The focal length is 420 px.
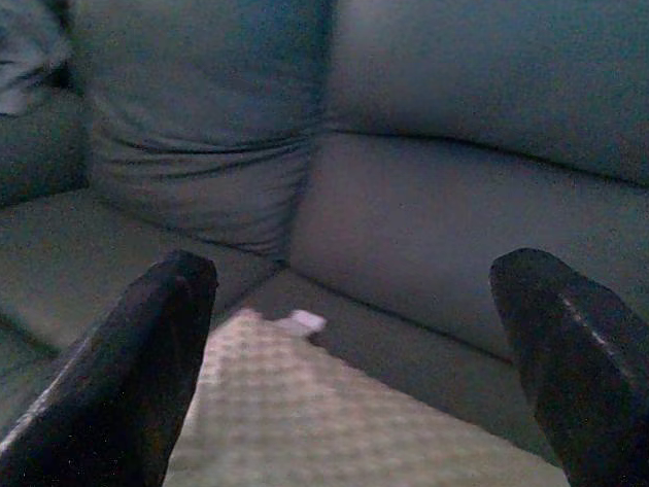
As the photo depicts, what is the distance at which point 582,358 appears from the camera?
2.64 inches

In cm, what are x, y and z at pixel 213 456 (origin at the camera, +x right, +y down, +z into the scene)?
(-8.7, 16.8, 32.9)

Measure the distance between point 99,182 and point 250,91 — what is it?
0.396m

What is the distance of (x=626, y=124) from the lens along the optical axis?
0.433m

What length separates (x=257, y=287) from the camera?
63.3cm

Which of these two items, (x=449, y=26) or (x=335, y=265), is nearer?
(x=449, y=26)

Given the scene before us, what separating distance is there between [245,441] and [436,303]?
30.7 cm

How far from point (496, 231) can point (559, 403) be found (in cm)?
47.2

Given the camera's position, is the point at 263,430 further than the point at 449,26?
No

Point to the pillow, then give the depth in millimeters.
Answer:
[302, 419], 359 millimeters

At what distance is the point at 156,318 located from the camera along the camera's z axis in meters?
0.069

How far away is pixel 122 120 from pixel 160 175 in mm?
124

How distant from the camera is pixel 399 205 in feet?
1.871

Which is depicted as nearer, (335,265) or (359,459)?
(359,459)

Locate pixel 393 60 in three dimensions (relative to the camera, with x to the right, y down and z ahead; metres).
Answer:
(0.087, -0.231, 0.523)

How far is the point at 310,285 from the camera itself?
63.9 cm

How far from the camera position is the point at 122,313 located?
0.069 metres

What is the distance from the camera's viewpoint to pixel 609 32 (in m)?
0.409
